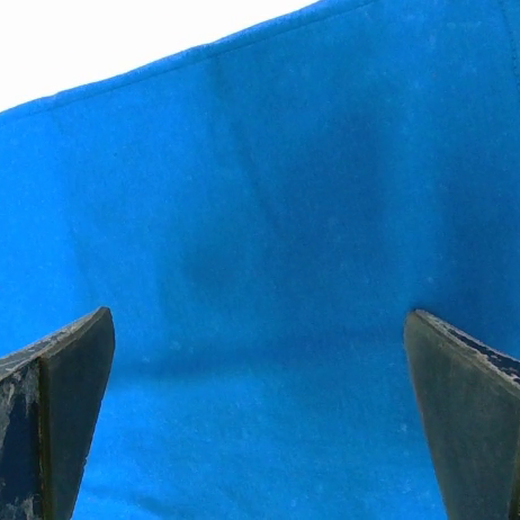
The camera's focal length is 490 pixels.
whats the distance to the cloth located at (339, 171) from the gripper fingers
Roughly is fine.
Approx. 53 mm

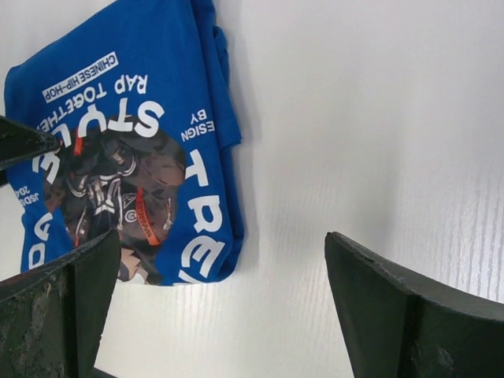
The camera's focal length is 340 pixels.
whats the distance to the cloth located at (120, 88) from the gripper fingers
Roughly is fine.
Approx. 203 mm

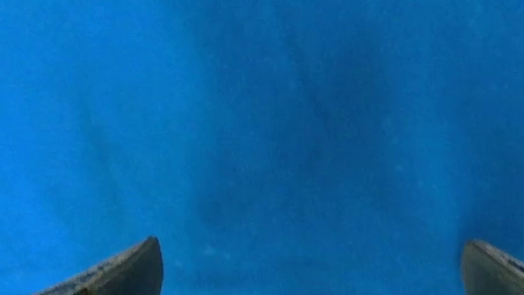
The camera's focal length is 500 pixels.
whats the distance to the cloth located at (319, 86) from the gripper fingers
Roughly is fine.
Approx. 50 mm

